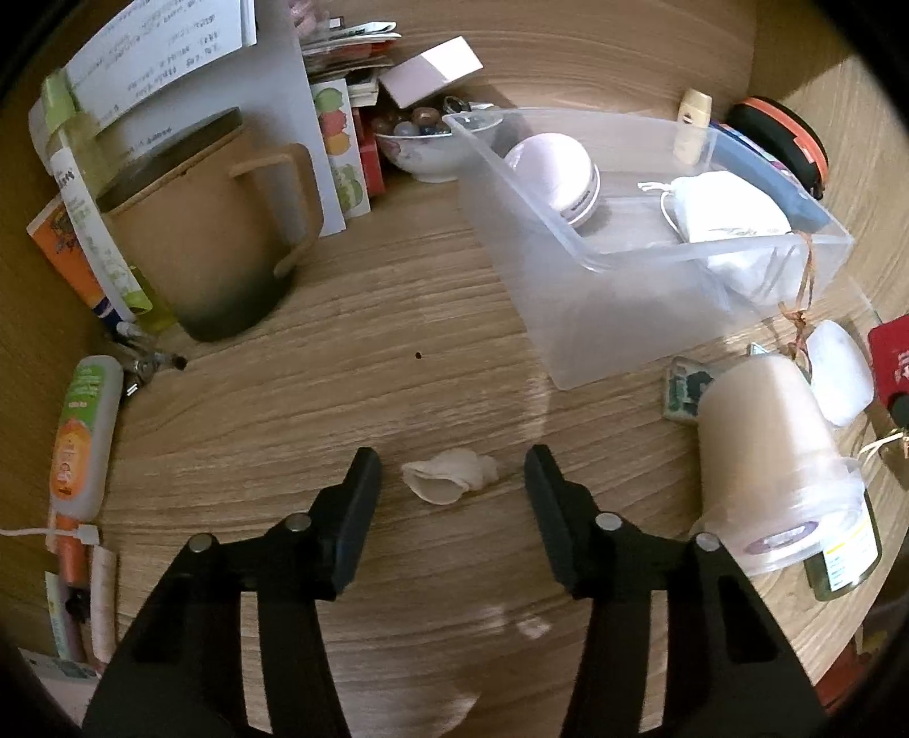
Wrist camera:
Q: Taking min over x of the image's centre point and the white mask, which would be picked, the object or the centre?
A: the centre
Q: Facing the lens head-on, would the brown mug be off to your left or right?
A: right
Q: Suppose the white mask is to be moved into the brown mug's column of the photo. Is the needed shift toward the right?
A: no
